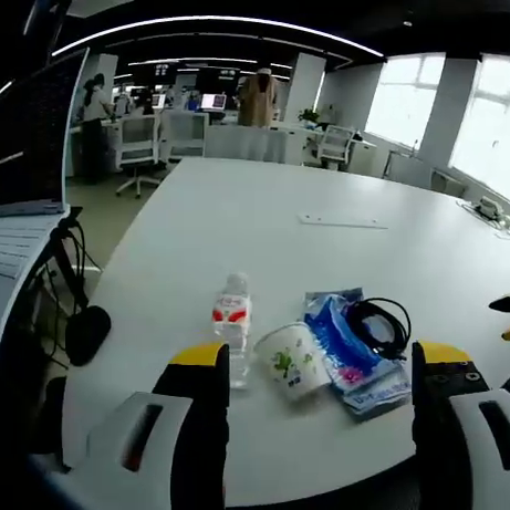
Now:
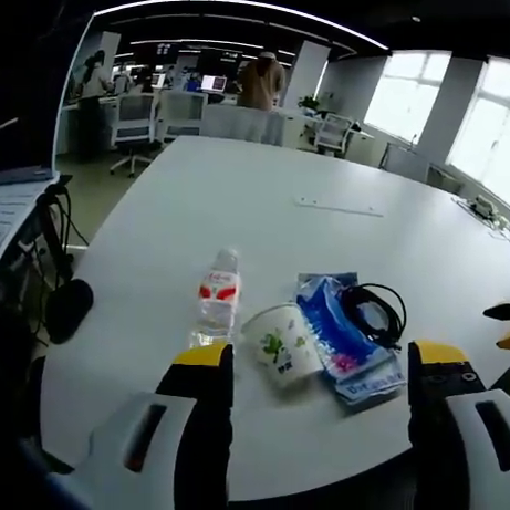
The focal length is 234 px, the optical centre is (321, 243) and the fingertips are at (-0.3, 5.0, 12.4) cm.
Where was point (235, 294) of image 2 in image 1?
[245, 316]
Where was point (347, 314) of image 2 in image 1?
[353, 329]
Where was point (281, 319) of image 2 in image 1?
[290, 337]
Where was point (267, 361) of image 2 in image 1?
[277, 376]
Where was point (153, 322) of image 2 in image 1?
[169, 345]
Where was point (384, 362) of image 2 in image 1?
[390, 373]
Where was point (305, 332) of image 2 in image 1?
[313, 348]
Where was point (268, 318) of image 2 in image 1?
[277, 337]
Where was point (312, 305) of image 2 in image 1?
[319, 322]
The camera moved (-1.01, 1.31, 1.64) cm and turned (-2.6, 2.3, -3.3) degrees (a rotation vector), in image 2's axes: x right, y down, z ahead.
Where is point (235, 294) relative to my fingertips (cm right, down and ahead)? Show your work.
Same point in image 1: (245, 316)
Lens distortion: small
Corrected for the turn = (245, 316) rotated by (2.6, -2.3, 3.3) degrees = (232, 301)
Shift in y = 301 - 294 = 7 px, too small to triangulate
Depth by eye: about 24.7 cm
Right of the camera: about -9.7 cm
Down from the camera: about 5.7 cm
Offset = (right, down, depth) - fingertips = (-9.7, 5.7, 24.7) - (-0.3, 5.0, 12.4) = (-9.4, 0.7, 12.3) cm
If I closed now, would that point be between the fingertips? no
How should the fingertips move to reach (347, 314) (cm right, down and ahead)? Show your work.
Same point in image 1: (353, 329)
Lens distortion: small
Corrected for the turn = (353, 329) rotated by (2.6, -2.3, 3.3) degrees = (338, 318)
Shift in x = 338 - 347 = -9 px, too small to triangulate
Depth by eye: about 30.0 cm
Right of the camera: about 3.5 cm
Down from the camera: about 9.4 cm
Offset = (right, down, depth) - fingertips = (3.5, 9.4, 30.0) - (-0.3, 5.0, 12.4) = (3.8, 4.4, 17.6) cm
If I closed now, would that point be between the fingertips? no
